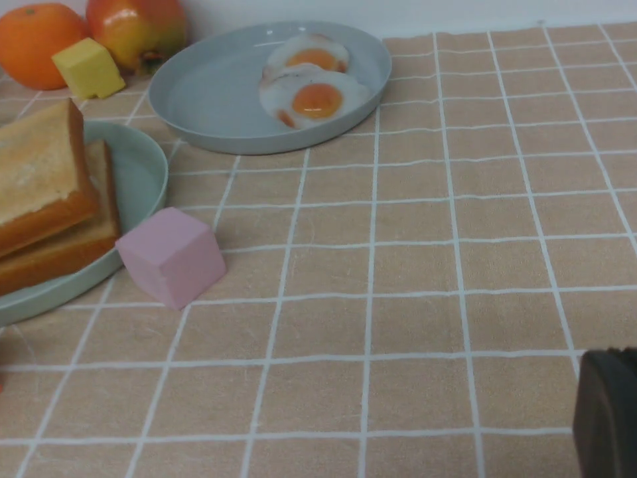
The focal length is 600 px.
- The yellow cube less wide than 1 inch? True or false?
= false
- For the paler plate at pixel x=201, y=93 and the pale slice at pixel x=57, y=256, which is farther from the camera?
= paler plate
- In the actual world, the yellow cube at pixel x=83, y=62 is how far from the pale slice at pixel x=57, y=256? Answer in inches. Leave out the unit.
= 8.6
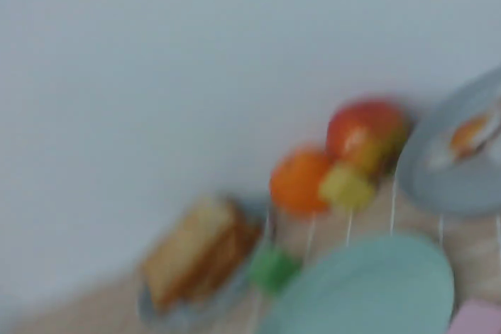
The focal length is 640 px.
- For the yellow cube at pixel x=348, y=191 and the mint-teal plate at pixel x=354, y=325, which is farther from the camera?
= yellow cube
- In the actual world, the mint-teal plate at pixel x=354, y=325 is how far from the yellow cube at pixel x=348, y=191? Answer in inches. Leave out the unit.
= 5.8
